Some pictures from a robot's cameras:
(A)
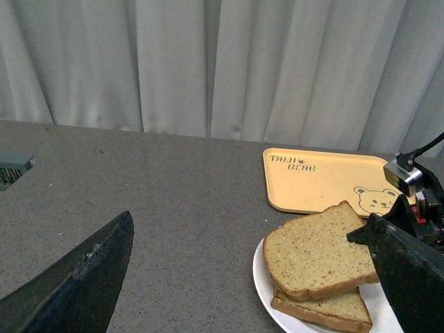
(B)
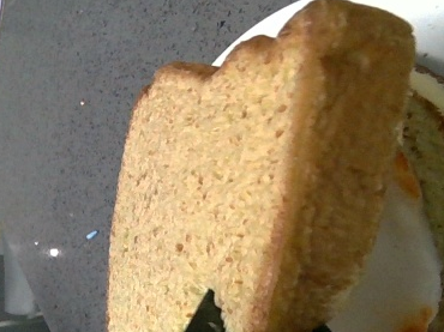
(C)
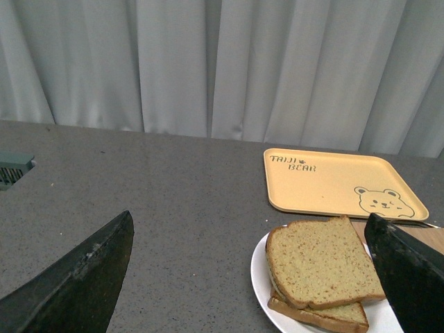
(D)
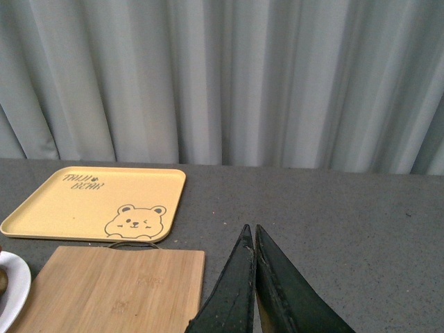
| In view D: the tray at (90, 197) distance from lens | 58.4 centimeters |
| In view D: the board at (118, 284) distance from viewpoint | 38.8 centimeters |
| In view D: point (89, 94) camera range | 61.4 centimeters |
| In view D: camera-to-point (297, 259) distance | 44.4 centimeters |
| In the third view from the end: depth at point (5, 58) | 63.2 centimeters |
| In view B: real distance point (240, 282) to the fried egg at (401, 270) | 5.8 centimeters |
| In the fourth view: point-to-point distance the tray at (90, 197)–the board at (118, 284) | 25.7 centimeters |
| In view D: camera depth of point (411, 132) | 63.1 centimeters |
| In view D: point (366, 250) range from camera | 46.1 centimeters |
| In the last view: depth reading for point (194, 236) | 48.9 centimeters |
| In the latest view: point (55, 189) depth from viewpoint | 61.2 centimeters |
